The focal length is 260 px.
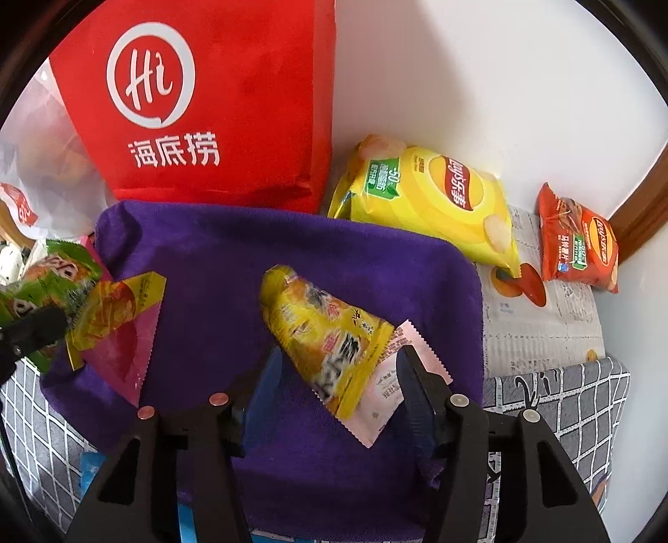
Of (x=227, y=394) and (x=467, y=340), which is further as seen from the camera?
(x=467, y=340)

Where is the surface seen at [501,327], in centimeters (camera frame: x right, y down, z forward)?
(14.1, 3.7, 19.1)

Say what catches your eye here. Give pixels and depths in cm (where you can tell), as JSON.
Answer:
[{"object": "yellow snack packet", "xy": [326, 334], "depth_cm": 13.7}, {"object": "purple cloth", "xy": [251, 251], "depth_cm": 19.7}, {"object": "green packet", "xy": [50, 276]}, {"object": "pale pink packet", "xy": [393, 389]}]

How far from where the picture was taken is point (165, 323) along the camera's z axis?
6.47 inches

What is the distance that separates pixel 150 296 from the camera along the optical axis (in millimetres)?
159

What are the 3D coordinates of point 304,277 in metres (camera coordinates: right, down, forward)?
(-0.026, -0.005, 0.191)

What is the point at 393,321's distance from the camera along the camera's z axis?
6.97 inches

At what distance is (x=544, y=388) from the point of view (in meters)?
0.16

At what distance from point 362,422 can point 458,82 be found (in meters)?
0.28

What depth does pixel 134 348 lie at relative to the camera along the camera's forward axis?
0.14m

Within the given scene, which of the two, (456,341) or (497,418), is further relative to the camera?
(456,341)

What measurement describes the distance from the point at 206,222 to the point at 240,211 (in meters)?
0.04

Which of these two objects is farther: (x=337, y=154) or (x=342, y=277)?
(x=337, y=154)

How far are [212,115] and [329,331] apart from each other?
0.15 m

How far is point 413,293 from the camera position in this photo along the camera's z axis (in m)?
0.18

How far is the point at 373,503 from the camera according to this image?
117 mm

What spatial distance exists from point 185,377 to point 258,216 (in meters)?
0.13

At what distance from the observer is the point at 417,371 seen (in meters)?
0.09
